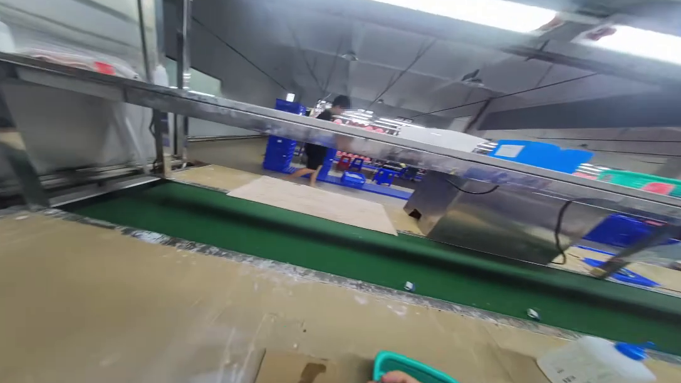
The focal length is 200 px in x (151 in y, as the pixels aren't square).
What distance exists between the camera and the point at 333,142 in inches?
15.58

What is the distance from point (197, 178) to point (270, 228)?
0.644m

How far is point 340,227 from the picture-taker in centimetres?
82.7

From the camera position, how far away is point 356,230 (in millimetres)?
838

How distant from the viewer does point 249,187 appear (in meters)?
1.009

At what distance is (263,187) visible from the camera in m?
1.073

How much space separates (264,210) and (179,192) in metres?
0.395

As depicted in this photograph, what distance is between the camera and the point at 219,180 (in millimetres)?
1012

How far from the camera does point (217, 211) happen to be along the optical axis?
2.328ft

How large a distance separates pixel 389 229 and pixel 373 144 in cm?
68.2

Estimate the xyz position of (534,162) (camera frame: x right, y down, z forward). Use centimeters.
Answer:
(48.8, -9.7, 57.4)

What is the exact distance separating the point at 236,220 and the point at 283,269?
11.62 inches

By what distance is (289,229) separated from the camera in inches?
27.35

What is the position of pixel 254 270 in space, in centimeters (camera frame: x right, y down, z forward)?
(-22.6, 27.3, 49.7)

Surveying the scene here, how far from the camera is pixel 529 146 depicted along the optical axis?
0.577 meters

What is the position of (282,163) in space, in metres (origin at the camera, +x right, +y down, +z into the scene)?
(-1.026, -0.651, 3.415)

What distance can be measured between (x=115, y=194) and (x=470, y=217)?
5.019 feet

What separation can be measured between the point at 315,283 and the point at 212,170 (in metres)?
1.087
